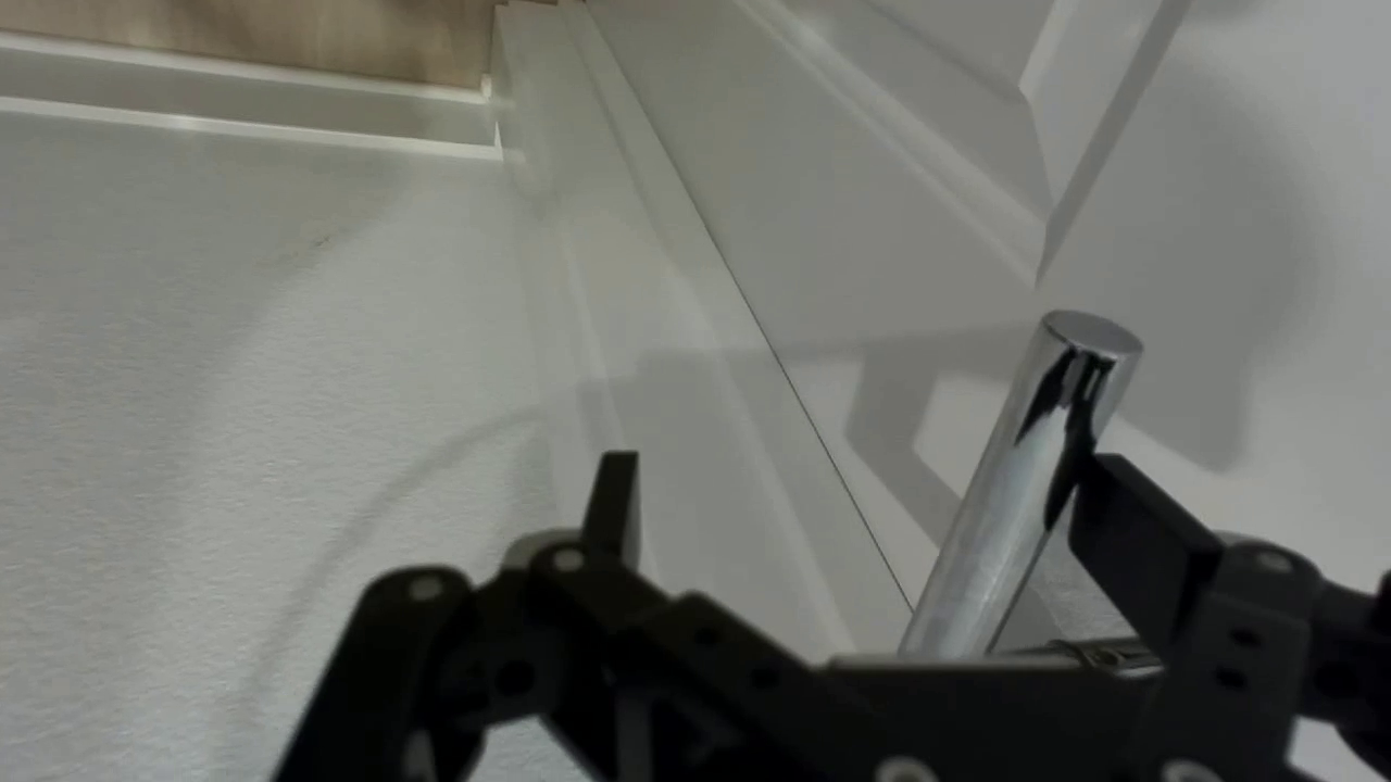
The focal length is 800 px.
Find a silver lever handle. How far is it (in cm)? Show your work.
Position in the image: (1010, 511)
Edges: (975, 473), (1060, 513)
Apparent span = sqrt((1060 - 975)**2 + (513 - 473)**2) = 94 px
True span ~ 1.9 cm
Depth = focal length * true span / apparent span = 800 * 1.9 / 94 = 16.2 cm
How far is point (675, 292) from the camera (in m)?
0.462
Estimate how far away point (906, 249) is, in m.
0.321
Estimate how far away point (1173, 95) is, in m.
0.210
